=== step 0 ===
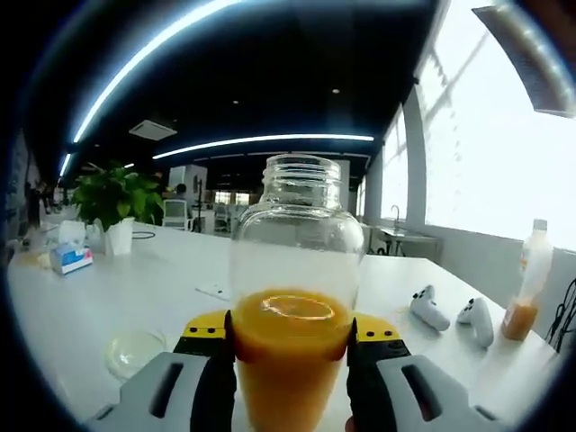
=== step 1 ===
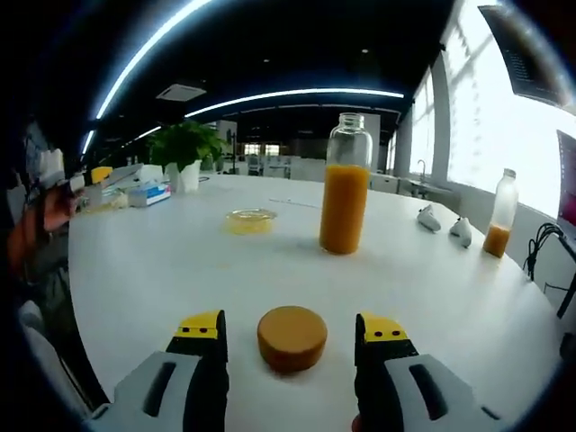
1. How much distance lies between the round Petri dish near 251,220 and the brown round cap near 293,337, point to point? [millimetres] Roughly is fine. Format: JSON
{"estimate_mm": 280}
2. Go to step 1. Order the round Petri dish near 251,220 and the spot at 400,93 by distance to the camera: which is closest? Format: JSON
{"estimate": "round Petri dish near 251,220"}
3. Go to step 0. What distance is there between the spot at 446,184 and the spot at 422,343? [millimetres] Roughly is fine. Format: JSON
{"estimate_mm": 1502}
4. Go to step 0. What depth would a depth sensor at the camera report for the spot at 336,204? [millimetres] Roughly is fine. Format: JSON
{"estimate_mm": 83}
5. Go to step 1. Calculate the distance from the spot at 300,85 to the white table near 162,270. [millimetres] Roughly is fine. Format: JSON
{"estimate_mm": 4404}
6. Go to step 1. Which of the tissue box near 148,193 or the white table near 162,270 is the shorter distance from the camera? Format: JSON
{"estimate": "white table"}
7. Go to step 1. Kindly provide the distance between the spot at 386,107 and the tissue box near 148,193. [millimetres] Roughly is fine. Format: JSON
{"estimate_mm": 5379}
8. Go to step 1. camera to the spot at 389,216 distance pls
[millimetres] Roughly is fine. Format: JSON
{"estimate_mm": 508}
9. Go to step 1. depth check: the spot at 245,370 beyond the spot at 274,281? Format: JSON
{"estimate": false}
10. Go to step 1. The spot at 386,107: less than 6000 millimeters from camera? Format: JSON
{"estimate": true}
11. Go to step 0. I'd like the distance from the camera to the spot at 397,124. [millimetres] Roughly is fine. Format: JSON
{"estimate_mm": 2598}
